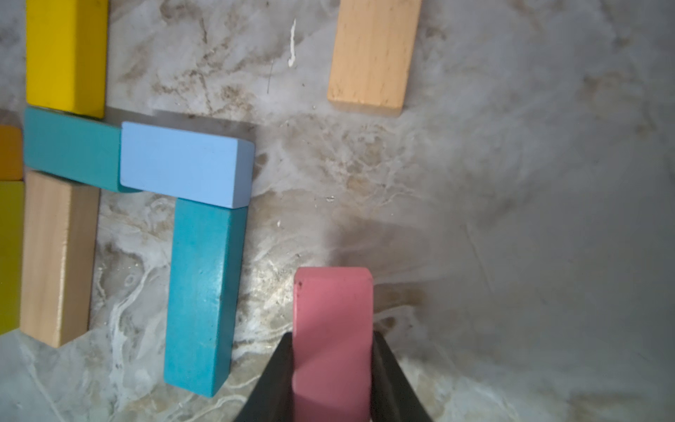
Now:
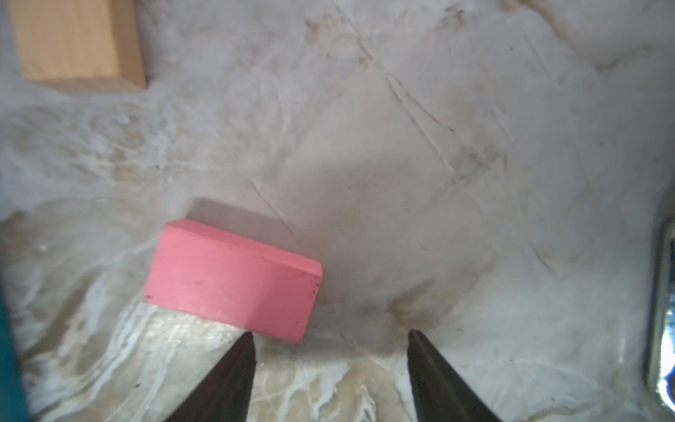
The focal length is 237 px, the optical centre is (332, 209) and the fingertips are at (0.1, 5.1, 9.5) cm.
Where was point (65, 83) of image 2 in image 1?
[347, 105]
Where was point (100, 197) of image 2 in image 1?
[330, 197]
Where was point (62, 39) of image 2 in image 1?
[364, 71]
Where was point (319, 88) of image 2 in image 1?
[574, 148]
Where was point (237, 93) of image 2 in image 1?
[480, 136]
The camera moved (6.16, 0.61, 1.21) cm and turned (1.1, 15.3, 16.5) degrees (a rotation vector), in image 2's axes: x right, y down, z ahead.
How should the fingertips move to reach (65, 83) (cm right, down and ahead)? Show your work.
Same point in image 1: (347, 105)
Lens distortion: small
Corrected for the turn = (347, 105) rotated by (-1.1, -15.3, -16.5) degrees = (253, 116)
Disparity in x = 253 - 65 = 188 px
Pixels from centre = 253 - 332 = -79 px
Depth = (focal length * move right - pixels from centre * move ahead) / disparity = (237 * 6.16 - (-79) * 1.21) / 188 = (1459.92 - (-95.59)) / 188 = 1555.51 / 188 = 8.3 cm
Right of the camera ~ -9.4 cm
Down from the camera ~ -4.1 cm
Offset = (right, down, depth) - fingertips = (-9.4, -4.1, 8.3) - (0.1, 5.1, 9.5) = (-9.5, -9.2, -1.2) cm
Between the fingers? no
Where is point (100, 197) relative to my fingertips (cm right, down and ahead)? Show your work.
Same point in image 1: (330, 197)
Lens distortion: small
Corrected for the turn = (330, 197) rotated by (-1.1, -15.3, -16.5) degrees = (263, 212)
Disparity in x = 263 - 100 = 163 px
Pixels from centre = 263 - 332 = -69 px
Depth = (focal length * move right - pixels from centre * move ahead) / disparity = (237 * 6.16 - (-69) * 1.21) / 163 = (1459.92 - (-83.49)) / 163 = 1543.41 / 163 = 9.5 cm
Right of the camera = (x - centre x) * depth / focal length = (100 - 332) * 9.5 / 237 = -9.3 cm
Down from the camera = (y - centre y) * depth / focal length = (197 - 209) * 9.5 / 237 = -0.5 cm
Offset = (right, down, depth) - fingertips = (-9.3, -0.5, 9.5) - (0.1, 5.1, 9.5) = (-9.4, -5.6, 0.0) cm
Between the fingers? no
